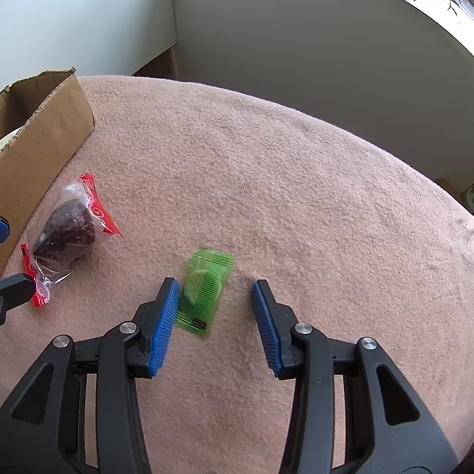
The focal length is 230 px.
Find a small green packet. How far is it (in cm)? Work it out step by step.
Location: (209, 268)
Edge pixels: (183, 283), (220, 296)
Size in pixels = sqrt((220 - 183)^2 + (296 - 283)^2) = 39 px
True size ≈ 2.1 cm
Depth = focal length * true size / size in pixels = 230 * 2.1 / 39 = 12.4 cm
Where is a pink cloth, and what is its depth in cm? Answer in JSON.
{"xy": [353, 239], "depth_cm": 13.3}
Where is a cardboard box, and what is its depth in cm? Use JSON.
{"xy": [51, 106], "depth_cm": 11.6}
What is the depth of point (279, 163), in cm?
15.6
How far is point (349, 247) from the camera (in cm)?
13.1
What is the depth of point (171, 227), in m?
0.138
